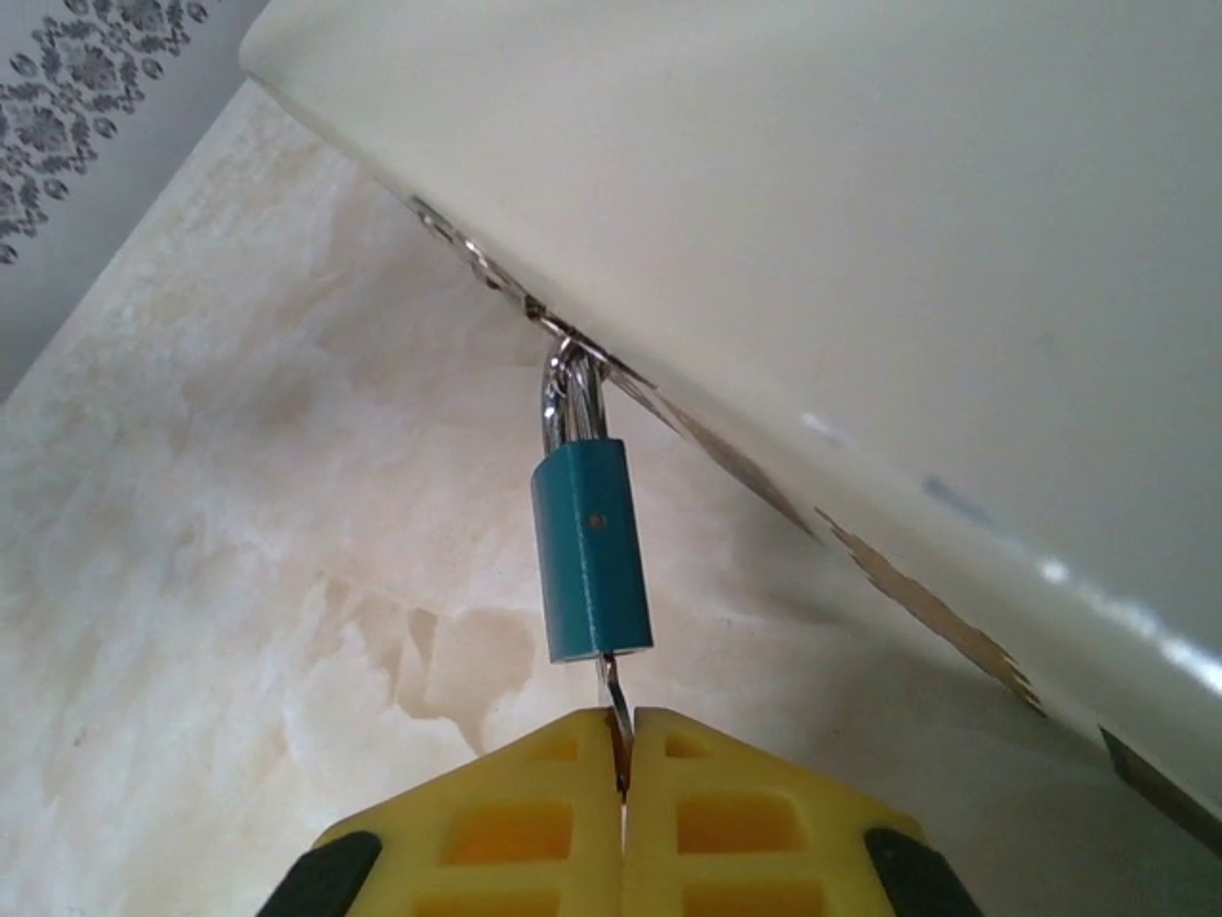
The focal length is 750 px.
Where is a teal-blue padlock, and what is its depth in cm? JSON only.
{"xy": [596, 610], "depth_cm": 8.6}
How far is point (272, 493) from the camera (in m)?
0.231
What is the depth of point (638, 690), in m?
0.127
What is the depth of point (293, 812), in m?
0.159
